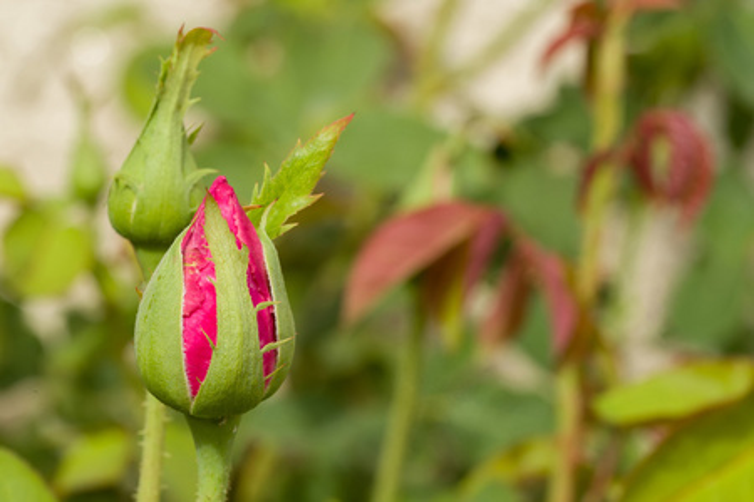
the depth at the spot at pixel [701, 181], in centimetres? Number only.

23.6

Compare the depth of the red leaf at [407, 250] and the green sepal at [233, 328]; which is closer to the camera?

green sepal

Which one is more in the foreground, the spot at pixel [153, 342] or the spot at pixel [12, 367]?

spot at pixel [153, 342]

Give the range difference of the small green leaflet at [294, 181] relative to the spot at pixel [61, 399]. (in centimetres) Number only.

-18.8

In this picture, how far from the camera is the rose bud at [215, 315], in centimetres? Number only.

14.3

